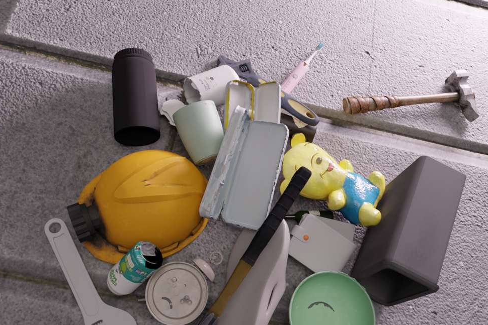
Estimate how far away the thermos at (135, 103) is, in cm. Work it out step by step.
Edges: (132, 48), (137, 146)
Real size across the line of sight ~ 19.4 cm
Apparent size = sqrt((137 - 132)**2 + (146 - 48)**2) = 98 px
Focal length ~ 460 px
Depth = focal length * real size / apparent size = 460 * 19.4 / 98 = 91.1 cm
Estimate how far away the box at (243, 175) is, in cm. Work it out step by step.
Edges: (266, 121), (229, 224)
Real size across the line of sight ~ 19.6 cm
Apparent size = sqrt((266 - 229)**2 + (224 - 121)**2) = 109 px
Depth = focal length * real size / apparent size = 460 * 19.6 / 109 = 82.7 cm
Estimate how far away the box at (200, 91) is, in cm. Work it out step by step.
Edges: (159, 112), (238, 76)
Real size across the line of sight ~ 17.7 cm
Apparent size = sqrt((238 - 159)**2 + (112 - 76)**2) = 87 px
Depth = focal length * real size / apparent size = 460 * 17.7 / 87 = 93.6 cm
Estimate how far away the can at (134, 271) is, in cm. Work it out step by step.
Edges: (111, 291), (157, 247)
Real size across the line of sight ~ 10.7 cm
Apparent size = sqrt((157 - 111)**2 + (291 - 247)**2) = 64 px
Depth = focal length * real size / apparent size = 460 * 10.7 / 64 = 76.9 cm
